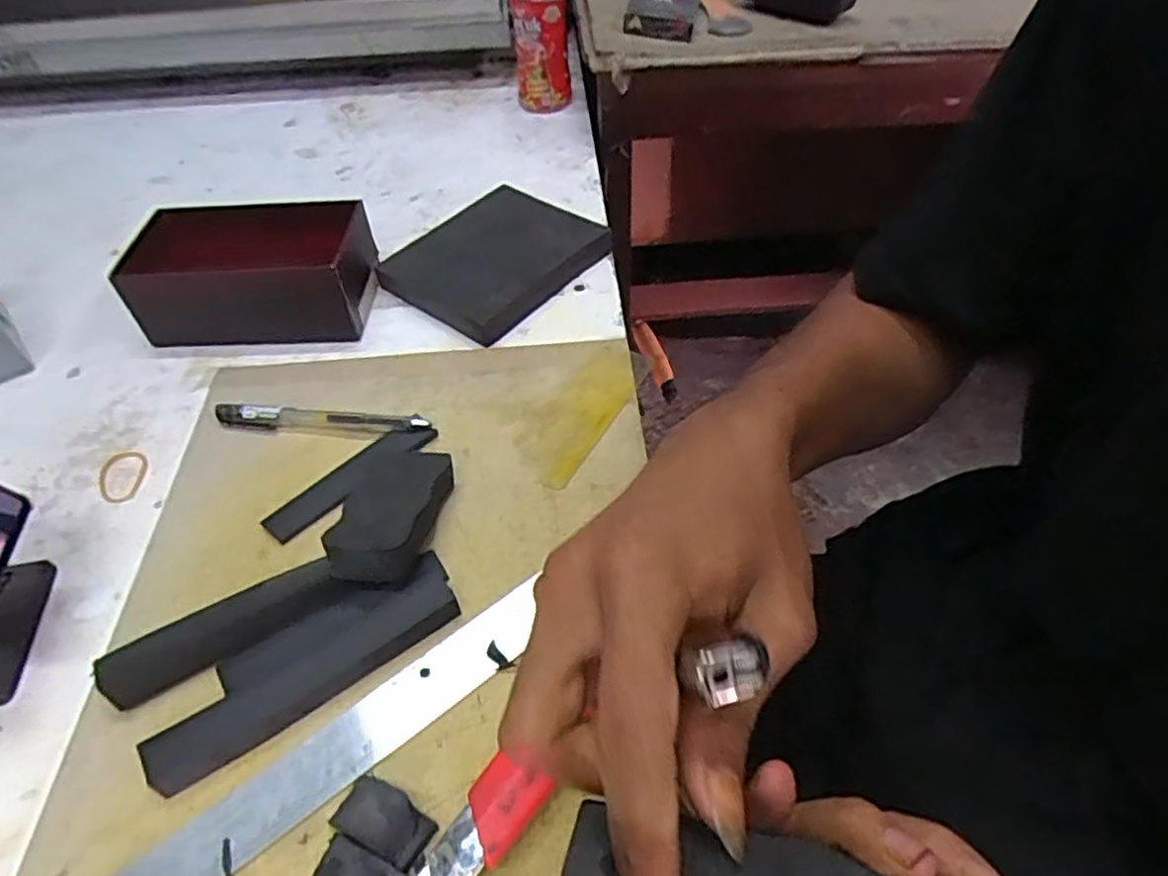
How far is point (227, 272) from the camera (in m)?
0.486
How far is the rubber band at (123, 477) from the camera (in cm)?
43.1
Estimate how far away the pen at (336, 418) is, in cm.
44.3
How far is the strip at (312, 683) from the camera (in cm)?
33.9
